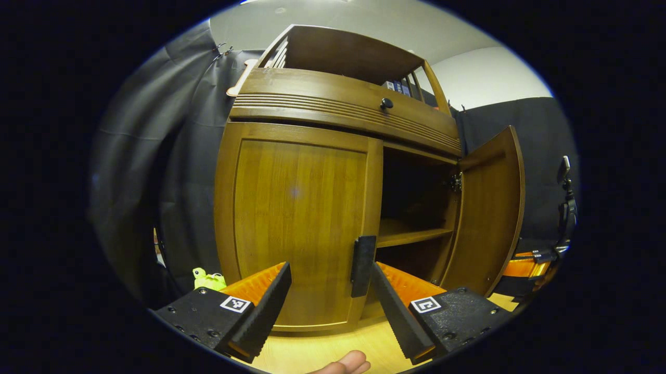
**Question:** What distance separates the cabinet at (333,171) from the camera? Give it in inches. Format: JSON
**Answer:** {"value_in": 10.1}

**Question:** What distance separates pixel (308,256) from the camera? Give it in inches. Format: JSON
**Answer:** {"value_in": 9.6}

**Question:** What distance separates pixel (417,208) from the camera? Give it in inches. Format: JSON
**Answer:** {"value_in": 20.8}

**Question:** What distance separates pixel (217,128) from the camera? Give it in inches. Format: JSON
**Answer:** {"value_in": 20.8}

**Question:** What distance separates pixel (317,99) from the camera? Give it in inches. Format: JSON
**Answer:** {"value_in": 9.9}

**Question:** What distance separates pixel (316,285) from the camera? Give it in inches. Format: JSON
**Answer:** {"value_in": 9.8}

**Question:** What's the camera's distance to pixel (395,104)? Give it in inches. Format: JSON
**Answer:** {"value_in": 11.7}

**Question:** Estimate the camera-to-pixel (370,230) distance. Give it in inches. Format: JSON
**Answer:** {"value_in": 10.7}

